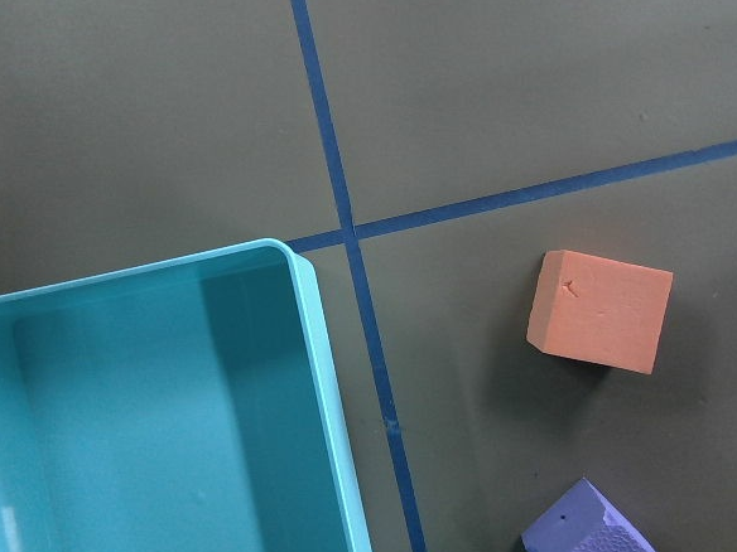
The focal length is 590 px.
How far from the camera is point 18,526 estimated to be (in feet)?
1.31

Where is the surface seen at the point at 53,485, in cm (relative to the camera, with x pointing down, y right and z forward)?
(14.9, -22.3, 42.0)

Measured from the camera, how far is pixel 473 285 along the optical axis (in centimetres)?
39.6

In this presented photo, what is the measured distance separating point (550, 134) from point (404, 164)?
99 millimetres

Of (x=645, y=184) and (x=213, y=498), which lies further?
(x=213, y=498)

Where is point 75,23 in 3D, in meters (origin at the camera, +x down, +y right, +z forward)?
(-0.177, -0.205, 0.411)

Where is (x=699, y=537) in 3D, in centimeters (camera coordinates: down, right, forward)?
(17.7, 22.3, 39.1)

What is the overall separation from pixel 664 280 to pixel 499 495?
0.597 feet

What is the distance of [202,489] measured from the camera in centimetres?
41.3

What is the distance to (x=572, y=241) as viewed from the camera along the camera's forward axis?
1.280 ft

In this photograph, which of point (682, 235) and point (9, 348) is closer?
point (682, 235)

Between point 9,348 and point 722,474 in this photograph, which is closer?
point 722,474

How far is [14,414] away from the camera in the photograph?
410 millimetres

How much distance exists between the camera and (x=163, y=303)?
1.349ft

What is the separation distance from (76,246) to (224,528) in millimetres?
223

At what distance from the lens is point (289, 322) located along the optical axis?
40.5 centimetres

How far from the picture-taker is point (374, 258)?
15.79 inches

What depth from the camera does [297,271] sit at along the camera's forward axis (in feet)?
0.99

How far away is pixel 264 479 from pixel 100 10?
0.35 metres

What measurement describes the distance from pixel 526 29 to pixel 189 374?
1.076 ft

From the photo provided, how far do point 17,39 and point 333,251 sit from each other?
270 mm
